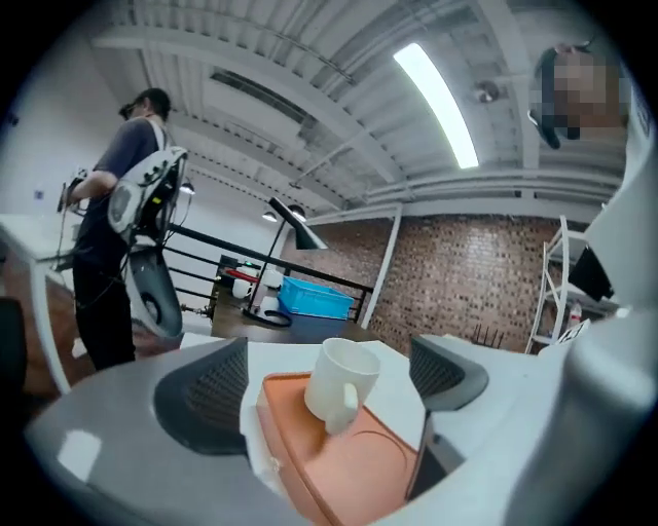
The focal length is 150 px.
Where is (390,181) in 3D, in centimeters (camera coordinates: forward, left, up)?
(230.7, -99.5, 134.1)

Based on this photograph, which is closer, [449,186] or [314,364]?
[314,364]

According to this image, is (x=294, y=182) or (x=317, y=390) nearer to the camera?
(x=317, y=390)

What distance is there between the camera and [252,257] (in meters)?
1.528

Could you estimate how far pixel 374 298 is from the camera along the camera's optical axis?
8.327ft

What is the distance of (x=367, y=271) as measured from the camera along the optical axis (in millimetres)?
2970

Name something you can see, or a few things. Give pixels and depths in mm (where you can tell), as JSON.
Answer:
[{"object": "white cup", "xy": [345, 382], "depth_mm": 153}, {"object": "orange tray", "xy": [356, 473]}]

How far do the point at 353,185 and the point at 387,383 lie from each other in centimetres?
343.0

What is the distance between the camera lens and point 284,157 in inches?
114.45

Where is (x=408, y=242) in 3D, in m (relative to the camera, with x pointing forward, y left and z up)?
(2.434, -1.318, 0.327)

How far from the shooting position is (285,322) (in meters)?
0.647

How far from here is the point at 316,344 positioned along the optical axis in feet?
1.730

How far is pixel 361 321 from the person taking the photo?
8.780ft

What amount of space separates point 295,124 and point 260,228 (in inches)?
160.47

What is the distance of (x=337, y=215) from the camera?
164.54 inches

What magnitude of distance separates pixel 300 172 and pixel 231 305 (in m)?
3.524

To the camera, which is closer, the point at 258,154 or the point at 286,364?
the point at 286,364

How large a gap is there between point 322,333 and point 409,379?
39.8cm
